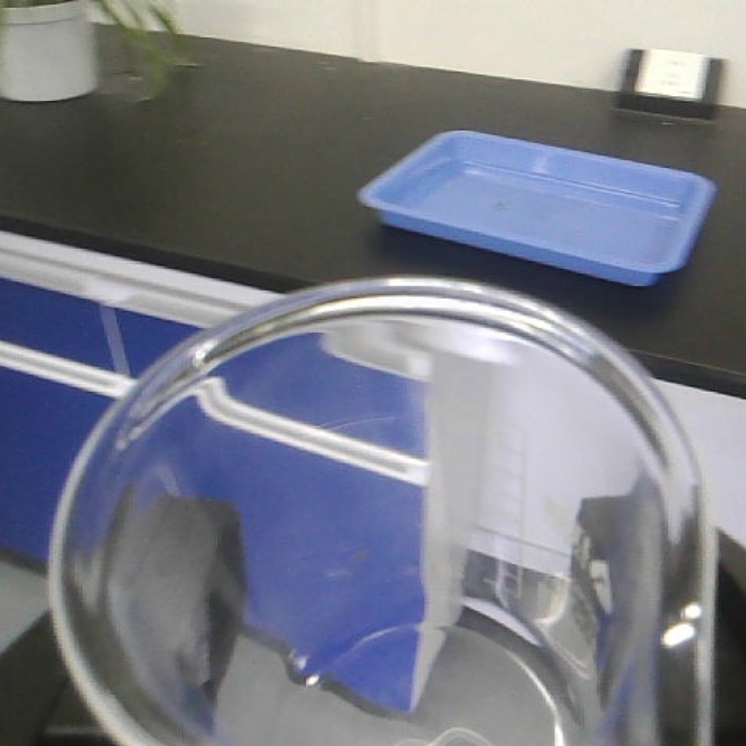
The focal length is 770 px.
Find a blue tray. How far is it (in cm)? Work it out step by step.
Position in the image: (536, 204)
Edges: (382, 173), (696, 236)
Span in the image = √((696 - 382)² + (236 - 173)²) = 320 px
Real span ≈ 33.9 cm
Distance from the camera = focal length × real span / span in the image = 770 × 33.9 / 320 = 81.6 cm
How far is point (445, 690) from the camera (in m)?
0.148
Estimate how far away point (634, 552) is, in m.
0.104
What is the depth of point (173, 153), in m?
0.980
